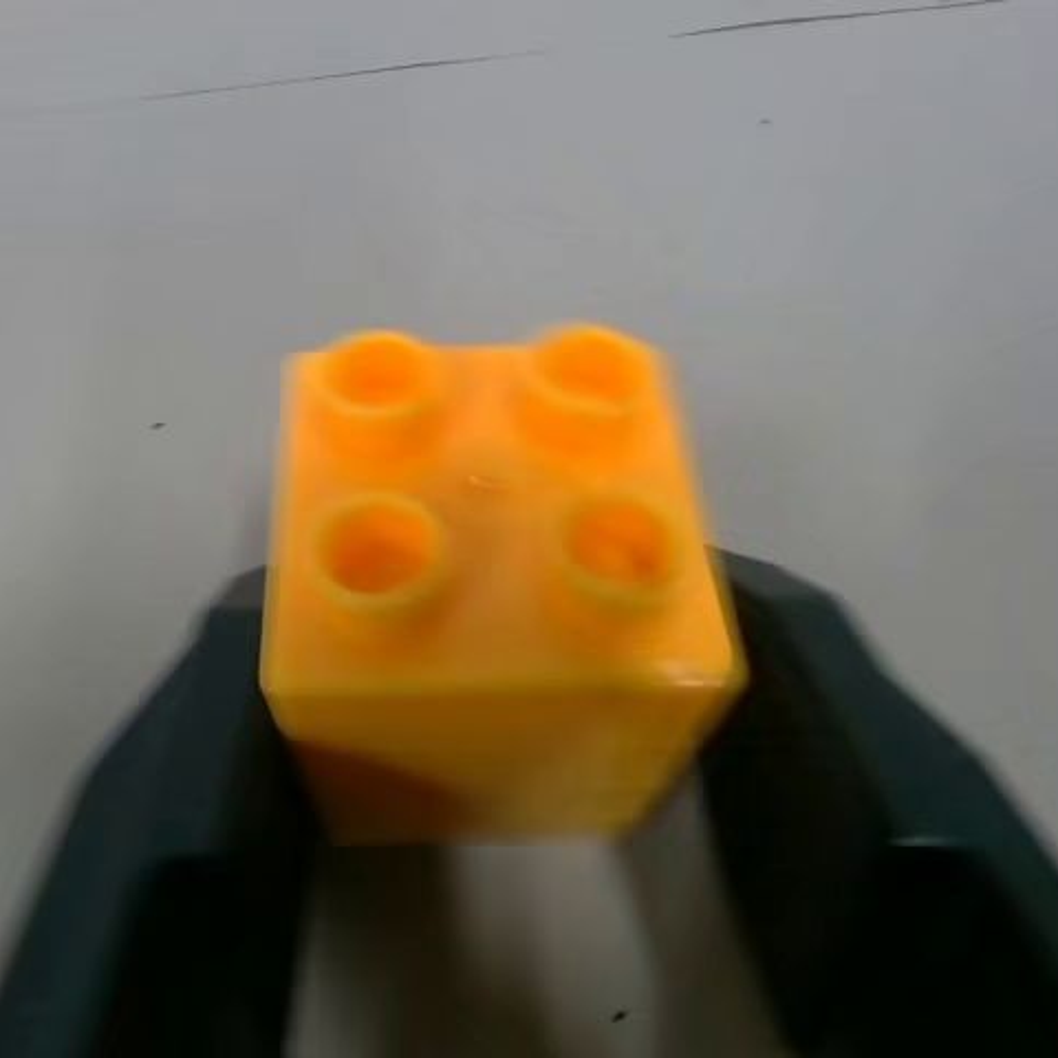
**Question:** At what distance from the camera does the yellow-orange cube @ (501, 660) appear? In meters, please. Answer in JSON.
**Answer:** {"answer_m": 0.065}

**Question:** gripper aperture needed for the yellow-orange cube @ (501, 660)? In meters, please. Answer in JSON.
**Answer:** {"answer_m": 0.036}

